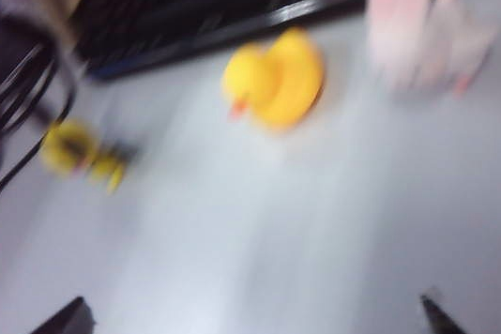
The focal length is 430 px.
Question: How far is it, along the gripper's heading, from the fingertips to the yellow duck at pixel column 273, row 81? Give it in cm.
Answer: 12.9

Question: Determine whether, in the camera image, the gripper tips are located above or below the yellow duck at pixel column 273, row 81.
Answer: below

